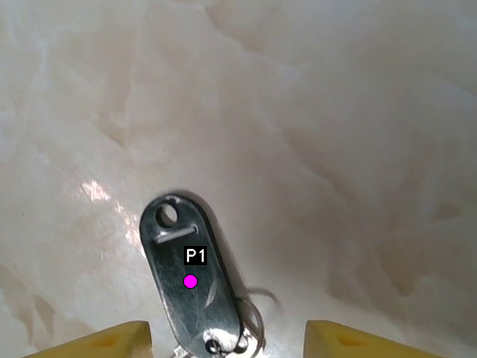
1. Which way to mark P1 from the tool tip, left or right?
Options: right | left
left
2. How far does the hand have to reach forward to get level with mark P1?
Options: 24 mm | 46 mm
24 mm
